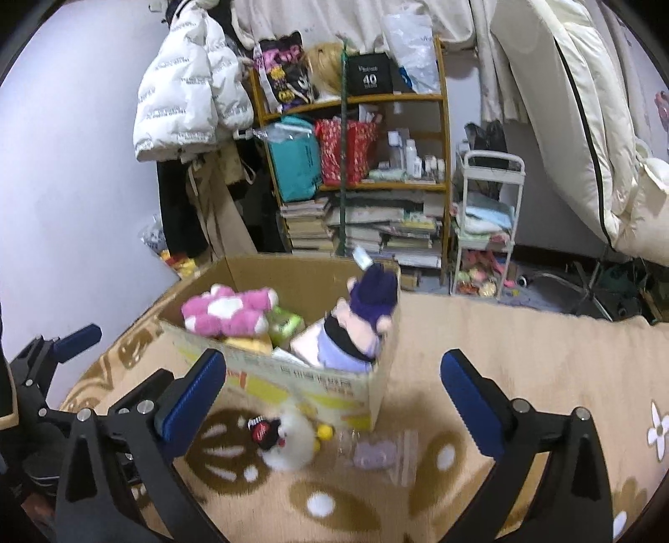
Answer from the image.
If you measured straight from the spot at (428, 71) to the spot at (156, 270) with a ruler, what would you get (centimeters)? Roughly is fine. About 145cm.
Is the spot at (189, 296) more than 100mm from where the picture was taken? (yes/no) yes
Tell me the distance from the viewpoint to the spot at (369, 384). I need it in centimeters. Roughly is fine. 17cm or so.
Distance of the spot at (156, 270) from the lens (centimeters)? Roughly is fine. I'd say 109cm.
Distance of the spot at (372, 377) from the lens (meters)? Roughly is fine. The camera is 0.17m from the spot at (372, 377).
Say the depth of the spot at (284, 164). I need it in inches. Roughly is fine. The spot at (284, 164) sits about 35in away.
